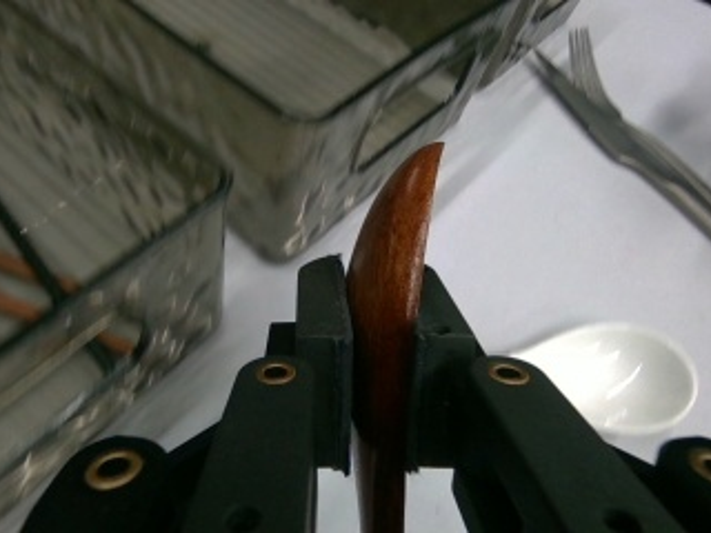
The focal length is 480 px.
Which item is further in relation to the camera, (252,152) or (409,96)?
(409,96)

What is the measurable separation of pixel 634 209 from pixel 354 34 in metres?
0.19

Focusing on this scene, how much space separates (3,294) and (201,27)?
0.19 meters

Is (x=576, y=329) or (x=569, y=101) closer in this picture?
(x=576, y=329)

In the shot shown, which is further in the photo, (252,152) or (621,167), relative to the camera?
(621,167)

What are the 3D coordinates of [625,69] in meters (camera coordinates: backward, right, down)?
(-0.346, 0.186, -0.136)

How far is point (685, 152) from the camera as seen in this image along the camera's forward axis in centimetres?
30.9

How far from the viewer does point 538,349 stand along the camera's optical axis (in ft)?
0.63

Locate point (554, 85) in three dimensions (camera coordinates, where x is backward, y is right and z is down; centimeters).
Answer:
(-30.8, 12.3, -11.3)

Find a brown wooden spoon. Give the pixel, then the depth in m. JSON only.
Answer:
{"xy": [392, 289], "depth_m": 0.081}

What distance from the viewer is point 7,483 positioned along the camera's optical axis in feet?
0.38

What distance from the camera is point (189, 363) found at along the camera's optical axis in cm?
16.7

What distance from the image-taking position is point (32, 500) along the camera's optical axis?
0.13 metres

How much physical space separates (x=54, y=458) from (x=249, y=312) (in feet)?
0.26

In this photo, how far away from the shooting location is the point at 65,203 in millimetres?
185

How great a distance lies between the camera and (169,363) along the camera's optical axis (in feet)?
0.52

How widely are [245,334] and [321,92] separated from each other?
147mm

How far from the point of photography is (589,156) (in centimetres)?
28.5
